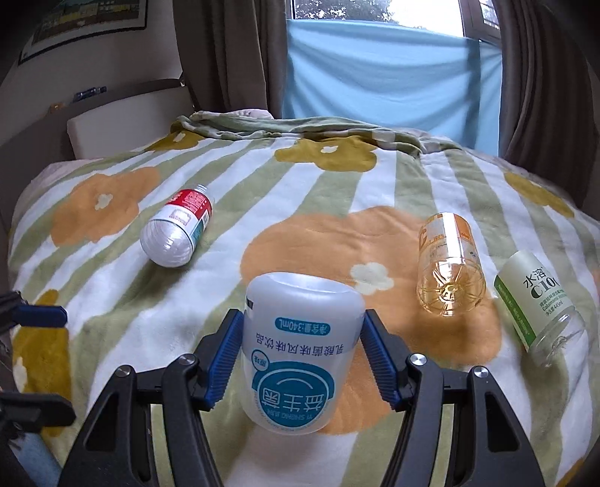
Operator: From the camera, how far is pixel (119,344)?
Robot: The depth is 13.4 cm.
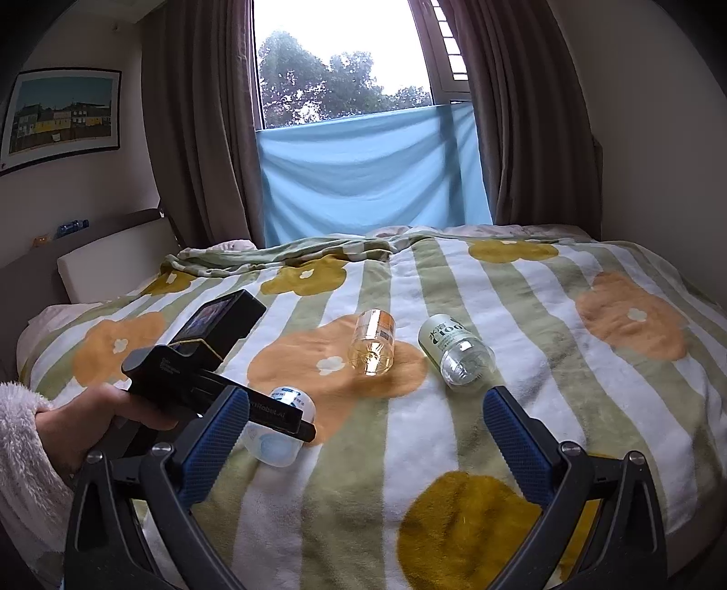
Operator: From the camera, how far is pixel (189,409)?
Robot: The depth is 15.8 cm.
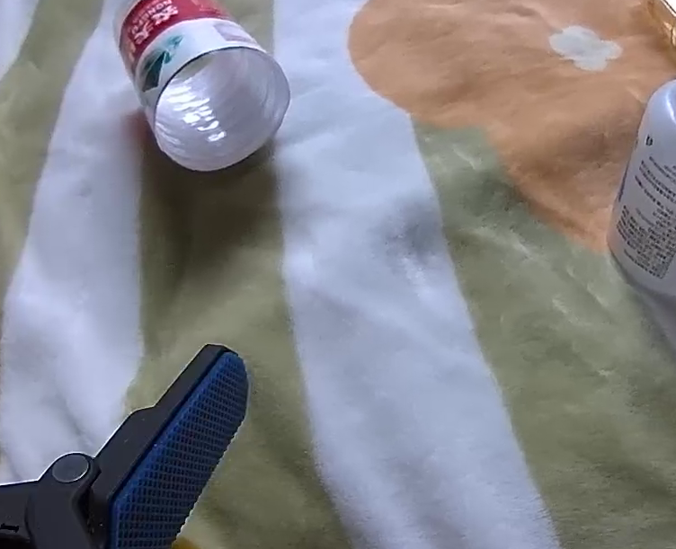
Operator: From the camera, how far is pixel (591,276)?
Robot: The depth is 20.8 cm.
